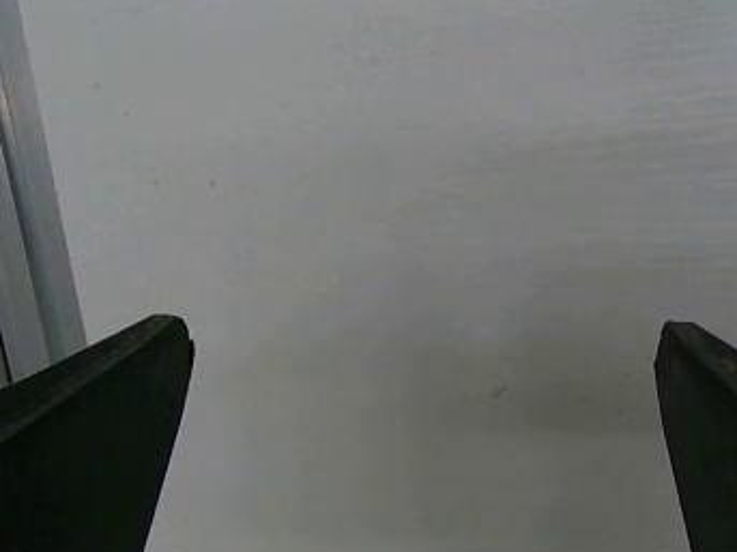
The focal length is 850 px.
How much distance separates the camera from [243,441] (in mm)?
313

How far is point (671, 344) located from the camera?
13.6 cm

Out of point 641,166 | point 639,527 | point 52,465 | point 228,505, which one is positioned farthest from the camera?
point 228,505

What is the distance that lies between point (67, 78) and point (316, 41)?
0.093m

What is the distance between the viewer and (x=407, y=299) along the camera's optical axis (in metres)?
0.275

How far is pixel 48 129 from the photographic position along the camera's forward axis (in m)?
0.304

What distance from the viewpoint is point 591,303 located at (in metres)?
0.255

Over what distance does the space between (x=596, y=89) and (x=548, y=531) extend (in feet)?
0.481

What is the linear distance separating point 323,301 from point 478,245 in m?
0.057

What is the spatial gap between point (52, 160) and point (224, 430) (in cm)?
11.4

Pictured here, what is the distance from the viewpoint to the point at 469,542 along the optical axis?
293mm

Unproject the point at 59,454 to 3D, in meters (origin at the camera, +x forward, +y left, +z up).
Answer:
(0.109, 0.038, -0.022)

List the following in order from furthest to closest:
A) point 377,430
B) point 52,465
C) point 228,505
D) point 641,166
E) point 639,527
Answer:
point 228,505 → point 377,430 → point 639,527 → point 641,166 → point 52,465

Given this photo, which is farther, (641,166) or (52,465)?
(641,166)

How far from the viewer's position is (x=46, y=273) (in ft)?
1.123

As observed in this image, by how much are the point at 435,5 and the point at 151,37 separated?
0.097m

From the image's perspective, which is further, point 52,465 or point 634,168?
point 634,168

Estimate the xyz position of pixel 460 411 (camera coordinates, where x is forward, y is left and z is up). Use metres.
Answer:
(0.280, -0.031, -0.045)

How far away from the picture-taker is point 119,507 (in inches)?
5.00

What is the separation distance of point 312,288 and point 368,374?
3.5cm

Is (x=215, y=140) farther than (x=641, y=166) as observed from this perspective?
Yes

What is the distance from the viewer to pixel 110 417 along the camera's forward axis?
12.4 cm

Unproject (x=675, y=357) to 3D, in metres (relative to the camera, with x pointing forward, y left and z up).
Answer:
(0.133, -0.050, -0.013)
